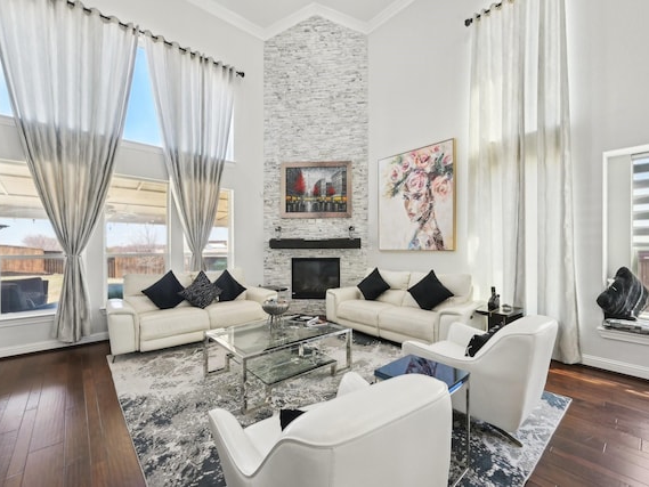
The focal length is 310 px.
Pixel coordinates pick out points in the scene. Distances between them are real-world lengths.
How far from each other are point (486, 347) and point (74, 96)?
17.3ft

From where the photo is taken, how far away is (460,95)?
4604 millimetres

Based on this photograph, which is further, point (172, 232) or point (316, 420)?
point (172, 232)

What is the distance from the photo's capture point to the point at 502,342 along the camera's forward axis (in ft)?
6.13

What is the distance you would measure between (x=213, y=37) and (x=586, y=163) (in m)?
5.86

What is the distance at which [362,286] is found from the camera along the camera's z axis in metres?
4.83

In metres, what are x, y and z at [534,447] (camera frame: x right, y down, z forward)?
(1.33, 1.29, 2.01)

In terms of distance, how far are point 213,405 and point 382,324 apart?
2.25m

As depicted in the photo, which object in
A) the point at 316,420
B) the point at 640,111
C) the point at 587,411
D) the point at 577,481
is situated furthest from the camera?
the point at 640,111

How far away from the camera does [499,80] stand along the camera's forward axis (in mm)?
4082

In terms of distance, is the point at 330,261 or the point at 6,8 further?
the point at 330,261

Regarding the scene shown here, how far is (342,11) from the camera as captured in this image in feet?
19.1

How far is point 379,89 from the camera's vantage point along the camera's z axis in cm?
576

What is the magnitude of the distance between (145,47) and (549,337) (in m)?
6.01

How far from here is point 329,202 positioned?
5971mm

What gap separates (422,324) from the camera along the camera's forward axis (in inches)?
142

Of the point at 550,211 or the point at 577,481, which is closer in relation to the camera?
the point at 577,481

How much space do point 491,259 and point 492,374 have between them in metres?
2.63

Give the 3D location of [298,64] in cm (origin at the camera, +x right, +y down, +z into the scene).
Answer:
(-52, -349, 606)

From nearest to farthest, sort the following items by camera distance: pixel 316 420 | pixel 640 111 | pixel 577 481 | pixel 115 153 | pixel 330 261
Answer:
pixel 316 420
pixel 577 481
pixel 640 111
pixel 115 153
pixel 330 261

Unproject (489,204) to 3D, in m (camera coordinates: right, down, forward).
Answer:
(2.20, -0.52, 4.20)

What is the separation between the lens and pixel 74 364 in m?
3.37

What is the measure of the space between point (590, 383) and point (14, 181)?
6.58 m
